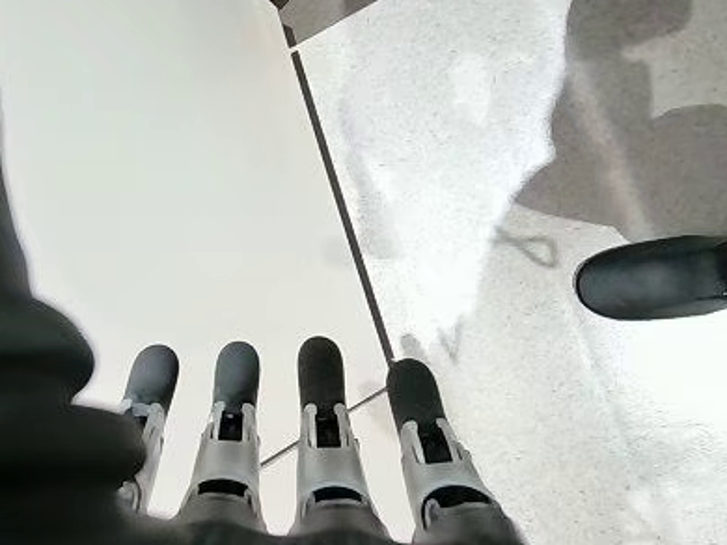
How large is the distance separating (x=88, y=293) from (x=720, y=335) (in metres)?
0.502

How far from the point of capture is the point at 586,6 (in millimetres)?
551

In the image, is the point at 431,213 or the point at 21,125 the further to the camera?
the point at 431,213

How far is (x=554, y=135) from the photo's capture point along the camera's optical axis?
556 millimetres

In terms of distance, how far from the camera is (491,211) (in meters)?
0.571

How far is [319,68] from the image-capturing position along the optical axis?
62.2 centimetres

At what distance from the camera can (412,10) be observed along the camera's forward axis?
59.6cm

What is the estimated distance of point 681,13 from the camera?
53.0cm

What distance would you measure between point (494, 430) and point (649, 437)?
4.88 inches

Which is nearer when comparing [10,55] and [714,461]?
[10,55]

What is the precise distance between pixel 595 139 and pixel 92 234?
45.9 centimetres

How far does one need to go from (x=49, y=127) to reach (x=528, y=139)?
44.5cm

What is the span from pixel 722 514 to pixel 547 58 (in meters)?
0.419

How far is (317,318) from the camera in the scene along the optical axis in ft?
1.436

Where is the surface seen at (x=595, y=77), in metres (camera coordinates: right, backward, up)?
(0.201, -0.547, 0.173)

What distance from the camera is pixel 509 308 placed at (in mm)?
566

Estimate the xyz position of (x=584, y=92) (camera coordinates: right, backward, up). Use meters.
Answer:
(0.192, -0.549, 0.161)

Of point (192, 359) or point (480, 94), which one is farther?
point (480, 94)

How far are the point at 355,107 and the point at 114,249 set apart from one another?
0.410 m

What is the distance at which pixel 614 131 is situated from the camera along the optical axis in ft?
1.777

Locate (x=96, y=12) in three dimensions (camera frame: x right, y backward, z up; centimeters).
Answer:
(-14.9, -29.0, 14.7)
